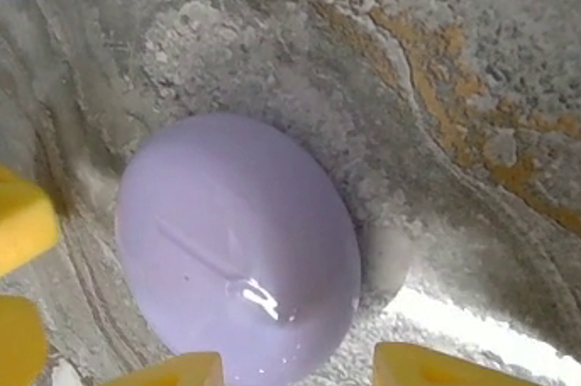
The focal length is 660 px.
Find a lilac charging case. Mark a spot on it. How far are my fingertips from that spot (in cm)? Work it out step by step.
Where the fingertips would meet: at (297, 376), depth ≈ 9.3 cm
Lilac charging case: at (232, 226), depth ≈ 10.2 cm
Forward = object depth - fingertip depth = 10.2 - 9.3 = 0.9 cm
Right of the fingertips ≈ -1.0 cm
Down from the fingertips ≈ -2.0 cm
Straight-line distance = √(forward² + right² + down²) = √(0.9² + (-1.0)² + (-2.0)²) = 2.4 cm
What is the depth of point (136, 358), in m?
0.167
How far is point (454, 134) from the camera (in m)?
0.098
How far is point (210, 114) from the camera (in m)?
0.116
